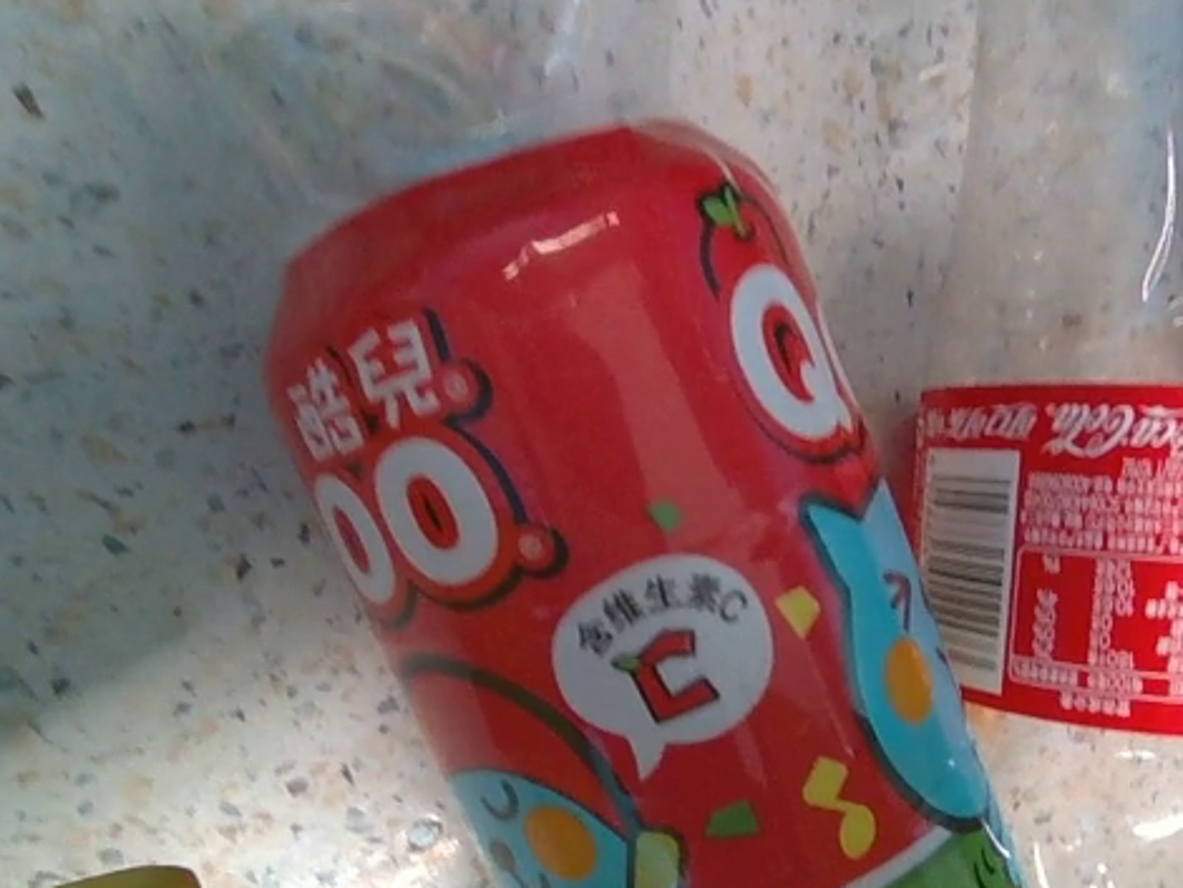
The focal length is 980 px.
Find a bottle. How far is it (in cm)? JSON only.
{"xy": [565, 406], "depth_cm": 8.4}
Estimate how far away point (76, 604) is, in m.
0.123
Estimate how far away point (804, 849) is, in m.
0.093
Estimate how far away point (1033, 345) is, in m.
0.133
